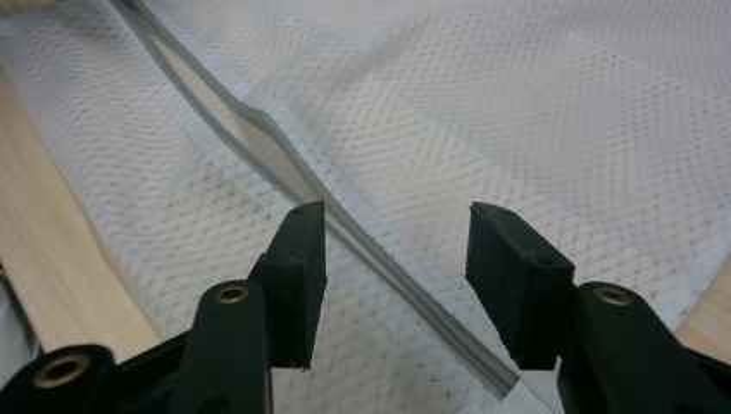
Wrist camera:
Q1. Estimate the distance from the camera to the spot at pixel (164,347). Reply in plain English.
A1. Relative to the camera, the spot at pixel (164,347) sits at a depth of 66mm.

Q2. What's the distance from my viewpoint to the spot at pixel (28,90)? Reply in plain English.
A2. The spot at pixel (28,90) has a depth from the camera of 214mm.

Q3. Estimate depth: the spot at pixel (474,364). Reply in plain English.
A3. From the lens, the spot at pixel (474,364) is about 138mm away.

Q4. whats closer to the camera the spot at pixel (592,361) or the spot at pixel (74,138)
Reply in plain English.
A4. Out of the spot at pixel (592,361) and the spot at pixel (74,138), closest to the camera is the spot at pixel (592,361).

